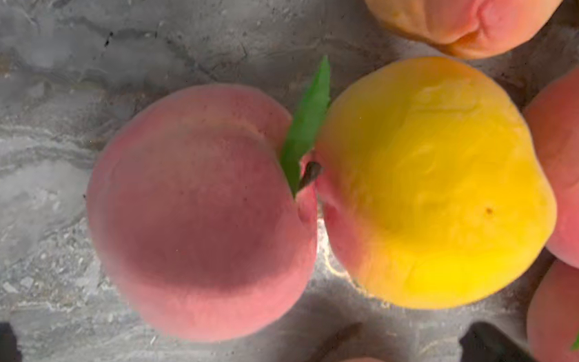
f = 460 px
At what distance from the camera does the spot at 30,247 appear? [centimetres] 18.9 centimetres
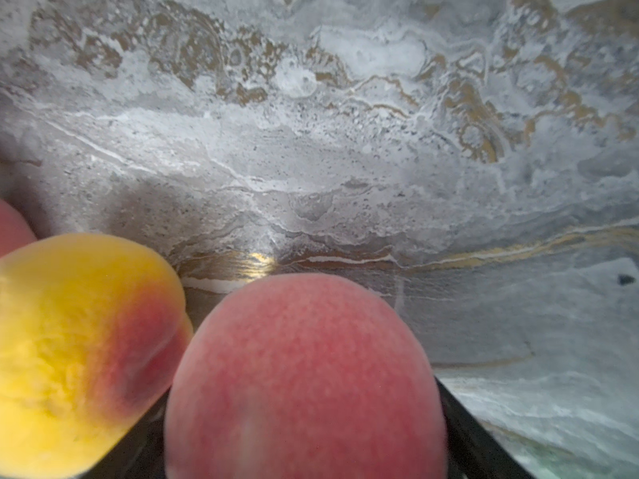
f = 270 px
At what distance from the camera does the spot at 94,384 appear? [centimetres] 7.8 centimetres
